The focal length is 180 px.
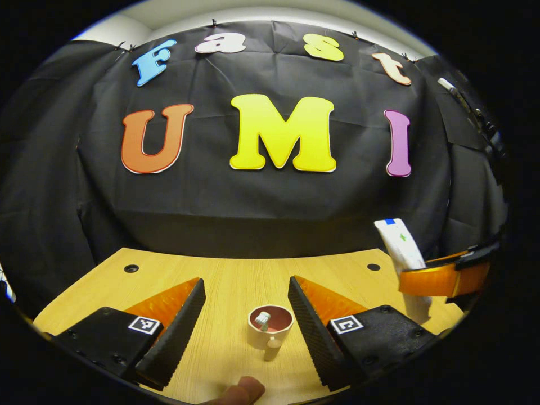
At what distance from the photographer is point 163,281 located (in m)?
0.377

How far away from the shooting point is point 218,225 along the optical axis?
52.4 centimetres

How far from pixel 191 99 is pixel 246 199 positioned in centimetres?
44.7

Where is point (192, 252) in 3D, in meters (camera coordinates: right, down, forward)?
(-0.257, 0.191, 0.536)

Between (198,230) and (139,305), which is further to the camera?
(198,230)

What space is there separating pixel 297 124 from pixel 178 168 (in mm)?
405

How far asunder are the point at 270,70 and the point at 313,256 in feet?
2.537

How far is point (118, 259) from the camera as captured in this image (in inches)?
16.55

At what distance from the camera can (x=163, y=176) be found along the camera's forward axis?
48.9cm

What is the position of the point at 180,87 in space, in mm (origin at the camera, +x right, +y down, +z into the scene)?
(-317, -495, 477)

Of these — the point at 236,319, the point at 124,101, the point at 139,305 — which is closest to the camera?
the point at 139,305

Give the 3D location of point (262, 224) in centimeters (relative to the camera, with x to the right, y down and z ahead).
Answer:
(-2.2, 7.4, 53.9)

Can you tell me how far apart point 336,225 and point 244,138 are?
43.4cm

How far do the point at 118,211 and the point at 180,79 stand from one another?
0.614 meters

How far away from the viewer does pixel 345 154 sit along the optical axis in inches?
20.90

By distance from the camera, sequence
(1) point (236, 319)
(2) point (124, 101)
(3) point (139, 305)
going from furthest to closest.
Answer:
1. (2) point (124, 101)
2. (1) point (236, 319)
3. (3) point (139, 305)

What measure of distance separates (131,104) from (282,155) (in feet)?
2.107

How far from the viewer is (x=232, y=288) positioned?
40.2cm

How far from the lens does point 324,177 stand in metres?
0.541

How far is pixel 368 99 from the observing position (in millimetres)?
507

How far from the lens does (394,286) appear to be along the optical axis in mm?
390

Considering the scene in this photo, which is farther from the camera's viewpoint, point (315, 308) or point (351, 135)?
point (351, 135)

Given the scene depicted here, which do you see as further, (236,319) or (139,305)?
(236,319)
